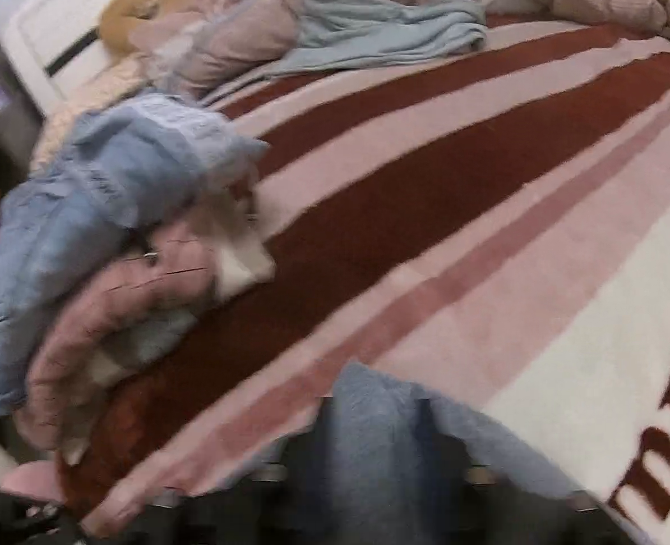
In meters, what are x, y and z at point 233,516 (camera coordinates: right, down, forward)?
(-0.024, 0.051, 0.059)

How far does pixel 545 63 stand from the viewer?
0.297 metres

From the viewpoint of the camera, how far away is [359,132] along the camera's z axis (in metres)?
0.258

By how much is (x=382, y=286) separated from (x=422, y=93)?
22.1cm

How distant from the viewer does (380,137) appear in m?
0.247

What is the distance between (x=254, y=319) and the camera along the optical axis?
17.7 cm

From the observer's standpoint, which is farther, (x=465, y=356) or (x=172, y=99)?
(x=172, y=99)

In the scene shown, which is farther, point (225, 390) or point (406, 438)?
point (225, 390)

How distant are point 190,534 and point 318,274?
0.138m

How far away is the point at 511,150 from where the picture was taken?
8.19 inches

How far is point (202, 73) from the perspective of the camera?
18.29 inches

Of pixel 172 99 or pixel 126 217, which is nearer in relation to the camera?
pixel 126 217

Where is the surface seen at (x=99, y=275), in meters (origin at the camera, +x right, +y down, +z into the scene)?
(-0.114, -0.003, 0.139)

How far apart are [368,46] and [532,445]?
17.73 inches

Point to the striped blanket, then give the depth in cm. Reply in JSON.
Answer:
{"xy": [434, 231], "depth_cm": 17.8}

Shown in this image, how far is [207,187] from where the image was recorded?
6.48 inches

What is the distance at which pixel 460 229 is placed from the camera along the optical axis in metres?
0.176

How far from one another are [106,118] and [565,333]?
10.61 inches

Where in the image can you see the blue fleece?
(372,500)
